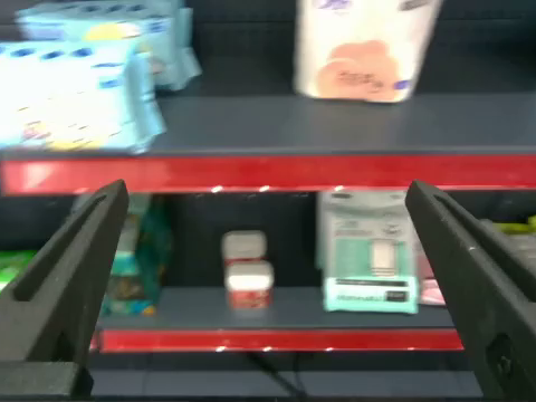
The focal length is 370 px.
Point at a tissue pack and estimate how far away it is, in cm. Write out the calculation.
Location: (55, 95)
Endpoints: (43, 41), (43, 146)
Size in pixels = 146 - 41 = 105 px
True size ≈ 11.2 cm
Depth = focal length · true size / size in pixels = 370 · 11.2 / 105 = 39.5 cm
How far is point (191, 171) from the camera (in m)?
0.41
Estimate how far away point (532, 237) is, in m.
0.83
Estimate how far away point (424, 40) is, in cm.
43.7
